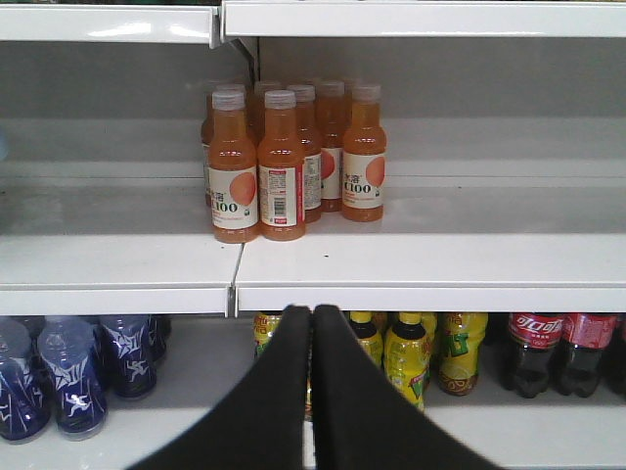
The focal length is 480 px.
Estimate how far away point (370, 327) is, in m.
0.693
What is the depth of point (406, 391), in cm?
70.8
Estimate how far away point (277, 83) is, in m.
0.692
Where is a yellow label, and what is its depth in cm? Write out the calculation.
Position in the image: (464, 327)
Edges: (441, 351), (478, 354)
Span in the image = √((478 − 441)² + (354 − 351)²) = 37 px
Actual span ≈ 5.8 cm
Depth = focal length × actual span / span in the image = 480 × 5.8 / 37 = 75.2 cm
